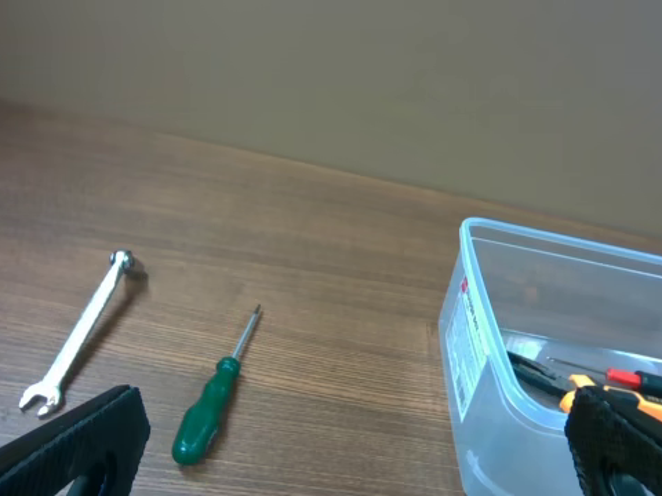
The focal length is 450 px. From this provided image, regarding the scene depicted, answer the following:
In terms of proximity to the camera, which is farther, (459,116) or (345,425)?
(459,116)

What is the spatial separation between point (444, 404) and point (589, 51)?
1.479 feet

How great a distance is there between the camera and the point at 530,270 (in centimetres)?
34.7

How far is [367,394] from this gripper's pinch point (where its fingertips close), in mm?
222

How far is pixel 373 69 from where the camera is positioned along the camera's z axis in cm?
54.5

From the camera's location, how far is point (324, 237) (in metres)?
0.47

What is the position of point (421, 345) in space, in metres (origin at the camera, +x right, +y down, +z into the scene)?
(0.073, 0.078, 0.355)

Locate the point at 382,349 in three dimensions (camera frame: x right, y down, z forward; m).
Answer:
(0.040, 0.078, 0.344)

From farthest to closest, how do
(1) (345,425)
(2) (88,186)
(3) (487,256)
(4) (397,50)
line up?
(4) (397,50), (2) (88,186), (3) (487,256), (1) (345,425)

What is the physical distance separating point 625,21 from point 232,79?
467 millimetres

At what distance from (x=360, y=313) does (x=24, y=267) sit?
0.26 metres

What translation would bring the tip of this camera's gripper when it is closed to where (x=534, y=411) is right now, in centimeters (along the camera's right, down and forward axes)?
(8.6, 3.9, 9.9)

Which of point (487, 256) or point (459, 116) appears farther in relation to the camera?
point (459, 116)

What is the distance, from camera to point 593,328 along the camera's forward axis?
37.1cm

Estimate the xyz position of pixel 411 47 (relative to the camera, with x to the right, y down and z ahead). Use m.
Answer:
(0.096, -0.238, 0.526)

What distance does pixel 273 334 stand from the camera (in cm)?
34.0

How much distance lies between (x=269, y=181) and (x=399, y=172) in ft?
0.59

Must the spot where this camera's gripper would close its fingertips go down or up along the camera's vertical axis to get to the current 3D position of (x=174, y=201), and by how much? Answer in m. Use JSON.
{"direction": "up", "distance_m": 0.082}

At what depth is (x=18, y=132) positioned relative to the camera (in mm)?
542

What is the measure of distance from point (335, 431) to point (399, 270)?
0.637 ft

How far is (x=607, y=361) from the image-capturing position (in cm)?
36.9

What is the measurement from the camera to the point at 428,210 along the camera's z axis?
0.56 metres

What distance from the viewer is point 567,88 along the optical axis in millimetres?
527

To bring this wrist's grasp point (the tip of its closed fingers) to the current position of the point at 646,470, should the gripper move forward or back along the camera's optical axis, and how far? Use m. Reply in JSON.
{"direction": "back", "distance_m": 0.028}

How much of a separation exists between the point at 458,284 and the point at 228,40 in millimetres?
419

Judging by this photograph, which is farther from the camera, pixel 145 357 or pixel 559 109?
pixel 559 109

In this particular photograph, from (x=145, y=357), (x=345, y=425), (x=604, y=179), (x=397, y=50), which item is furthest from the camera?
(x=604, y=179)
